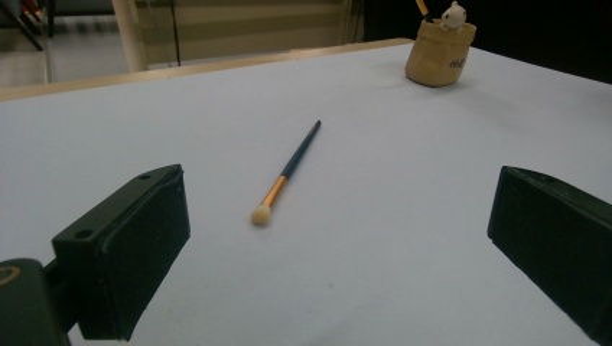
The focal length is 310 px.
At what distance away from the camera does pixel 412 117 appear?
1.164 feet

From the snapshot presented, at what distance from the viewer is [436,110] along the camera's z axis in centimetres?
37.7

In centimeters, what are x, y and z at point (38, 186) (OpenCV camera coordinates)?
(-18.8, 0.9, 21.9)

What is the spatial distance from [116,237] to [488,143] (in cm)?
34.5

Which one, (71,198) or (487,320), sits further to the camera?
(71,198)

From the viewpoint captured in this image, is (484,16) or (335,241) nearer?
(335,241)

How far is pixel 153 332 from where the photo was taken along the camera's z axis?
0.478ft

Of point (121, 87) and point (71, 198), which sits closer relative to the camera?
point (71, 198)

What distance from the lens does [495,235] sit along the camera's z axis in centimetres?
9.3

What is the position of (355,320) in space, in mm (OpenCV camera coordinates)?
(25, 74, 157)

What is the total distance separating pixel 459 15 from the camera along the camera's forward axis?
0.38 m

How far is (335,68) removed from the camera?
1.573ft

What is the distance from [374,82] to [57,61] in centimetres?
285.4

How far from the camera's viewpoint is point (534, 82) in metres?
0.49

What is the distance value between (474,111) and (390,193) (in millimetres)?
220

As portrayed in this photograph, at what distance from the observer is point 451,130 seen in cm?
33.7

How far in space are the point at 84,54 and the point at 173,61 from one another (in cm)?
160.1

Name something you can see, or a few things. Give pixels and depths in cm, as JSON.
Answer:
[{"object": "tan sack-shaped pot", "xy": [440, 49], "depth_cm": 41.3}, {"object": "thin brush", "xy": [286, 170], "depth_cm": 24.3}]
